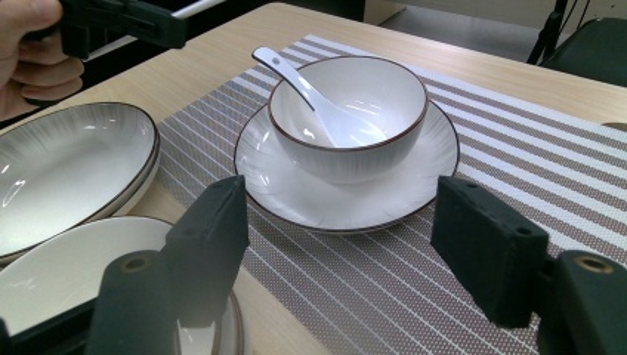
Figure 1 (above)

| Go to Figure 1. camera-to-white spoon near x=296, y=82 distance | 25.1 centimeters |
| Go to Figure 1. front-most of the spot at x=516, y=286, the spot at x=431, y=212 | the spot at x=516, y=286 |
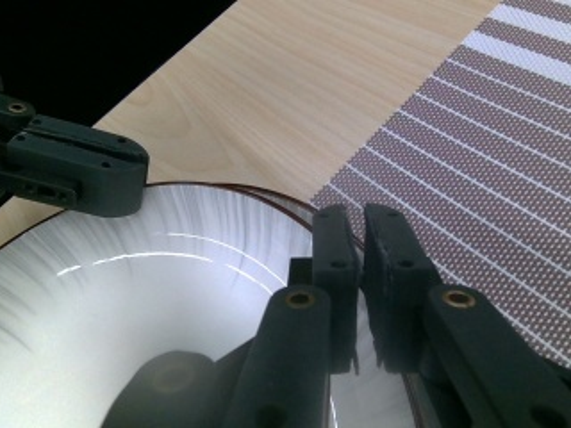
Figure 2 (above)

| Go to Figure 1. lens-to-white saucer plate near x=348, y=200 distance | 25.4 centimeters |
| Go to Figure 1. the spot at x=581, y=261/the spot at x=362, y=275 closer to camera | the spot at x=581, y=261 |
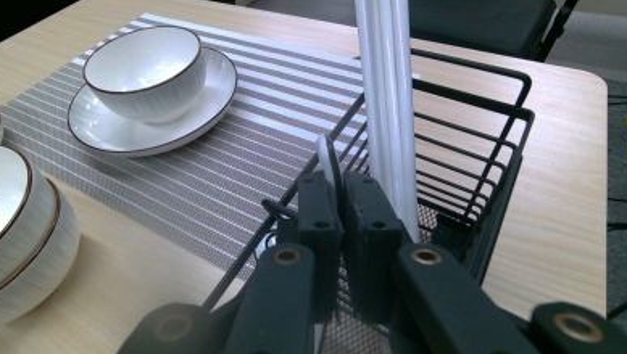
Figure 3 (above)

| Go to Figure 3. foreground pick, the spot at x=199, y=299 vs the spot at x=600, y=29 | the spot at x=199, y=299 |
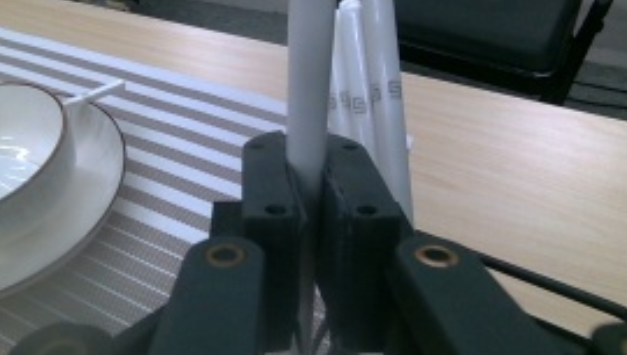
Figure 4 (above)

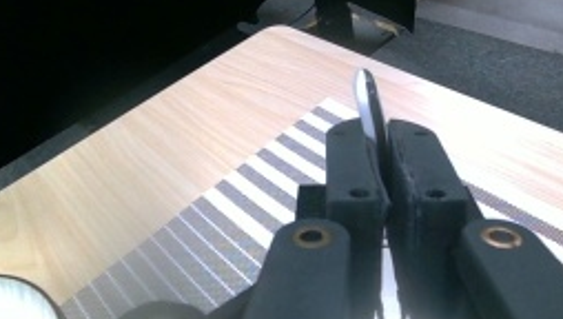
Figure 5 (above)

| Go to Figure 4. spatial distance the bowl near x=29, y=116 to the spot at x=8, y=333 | 13.7 centimeters |
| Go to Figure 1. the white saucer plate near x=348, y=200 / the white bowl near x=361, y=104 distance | 8.3 centimeters |
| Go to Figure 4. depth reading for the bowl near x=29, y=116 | 31.8 centimeters |
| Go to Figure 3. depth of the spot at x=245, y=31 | 50.2 centimeters |
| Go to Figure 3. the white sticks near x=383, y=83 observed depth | 17.6 centimeters |
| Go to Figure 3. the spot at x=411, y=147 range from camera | 18.6 centimeters |
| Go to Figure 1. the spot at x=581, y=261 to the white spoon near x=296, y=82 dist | 22.0 centimeters |
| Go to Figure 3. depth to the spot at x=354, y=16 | 182.1 centimeters |
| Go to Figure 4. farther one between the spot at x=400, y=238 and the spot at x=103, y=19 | the spot at x=103, y=19 |
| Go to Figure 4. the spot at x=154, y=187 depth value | 35.5 centimeters |
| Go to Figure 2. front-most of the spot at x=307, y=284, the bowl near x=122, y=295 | the spot at x=307, y=284 |
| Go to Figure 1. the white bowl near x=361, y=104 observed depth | 27.3 centimeters |
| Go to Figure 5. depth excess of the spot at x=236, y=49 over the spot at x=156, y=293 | 21.0 centimeters |
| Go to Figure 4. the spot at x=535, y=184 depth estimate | 36.4 centimeters |
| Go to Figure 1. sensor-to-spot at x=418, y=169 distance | 27.0 centimeters |
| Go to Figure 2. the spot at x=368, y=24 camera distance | 22.1 centimeters |
